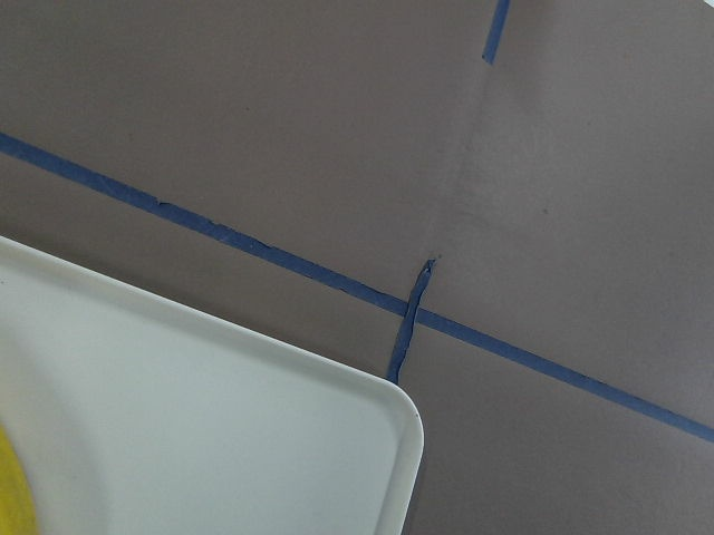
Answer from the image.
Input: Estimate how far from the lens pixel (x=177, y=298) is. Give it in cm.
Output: approximately 29.1 cm
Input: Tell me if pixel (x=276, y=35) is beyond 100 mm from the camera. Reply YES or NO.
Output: YES
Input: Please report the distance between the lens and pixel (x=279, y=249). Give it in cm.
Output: approximately 31.5 cm
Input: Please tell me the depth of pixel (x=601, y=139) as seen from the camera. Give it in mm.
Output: approximately 416 mm
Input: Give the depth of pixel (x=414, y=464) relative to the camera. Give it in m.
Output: approximately 0.305 m
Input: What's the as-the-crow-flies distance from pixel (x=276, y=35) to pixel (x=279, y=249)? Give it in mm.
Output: approximately 146 mm
